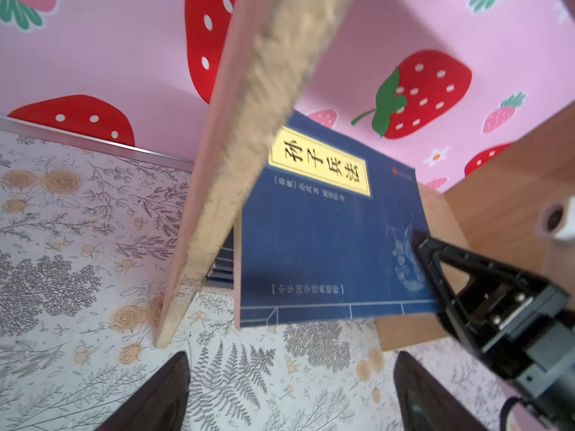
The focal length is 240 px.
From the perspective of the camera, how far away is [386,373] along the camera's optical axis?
0.420m

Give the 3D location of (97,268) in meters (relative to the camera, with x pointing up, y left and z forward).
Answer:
(-0.063, 0.241, 0.310)

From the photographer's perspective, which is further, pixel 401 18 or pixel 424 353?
pixel 424 353

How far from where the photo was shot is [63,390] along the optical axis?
24.1 cm

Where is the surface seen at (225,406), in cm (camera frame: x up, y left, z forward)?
(-22.3, 7.7, 29.2)

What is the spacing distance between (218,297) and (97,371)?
149mm

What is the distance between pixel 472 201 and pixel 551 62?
1.092ft

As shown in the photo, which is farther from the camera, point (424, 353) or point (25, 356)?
point (424, 353)

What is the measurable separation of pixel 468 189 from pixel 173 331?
440 millimetres

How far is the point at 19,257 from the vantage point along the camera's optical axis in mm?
282

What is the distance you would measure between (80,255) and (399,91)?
553mm

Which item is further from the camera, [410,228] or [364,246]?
[410,228]

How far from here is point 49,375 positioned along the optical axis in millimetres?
243

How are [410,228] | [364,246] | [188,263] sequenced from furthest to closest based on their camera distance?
[410,228]
[364,246]
[188,263]

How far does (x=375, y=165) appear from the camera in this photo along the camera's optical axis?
0.706 feet

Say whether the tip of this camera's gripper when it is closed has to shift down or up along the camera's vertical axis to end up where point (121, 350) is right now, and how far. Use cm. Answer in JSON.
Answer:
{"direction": "down", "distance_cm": 9.1}

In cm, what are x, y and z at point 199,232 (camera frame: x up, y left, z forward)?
(-0.7, 3.8, 10.5)

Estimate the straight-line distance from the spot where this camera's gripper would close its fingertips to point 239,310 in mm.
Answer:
36

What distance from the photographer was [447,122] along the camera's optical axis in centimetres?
52.9

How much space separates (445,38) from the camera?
15.35 inches

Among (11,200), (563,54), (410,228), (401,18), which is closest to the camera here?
(410,228)

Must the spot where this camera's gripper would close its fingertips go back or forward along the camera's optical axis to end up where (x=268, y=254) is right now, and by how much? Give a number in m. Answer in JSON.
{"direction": "forward", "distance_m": 0.041}

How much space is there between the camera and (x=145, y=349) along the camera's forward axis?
0.288 metres

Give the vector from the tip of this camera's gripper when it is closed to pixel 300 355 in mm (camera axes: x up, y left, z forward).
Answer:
(-151, -19, 276)

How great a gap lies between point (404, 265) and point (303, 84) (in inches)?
6.57

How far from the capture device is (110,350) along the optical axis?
27.3 centimetres

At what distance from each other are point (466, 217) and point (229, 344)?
394 mm
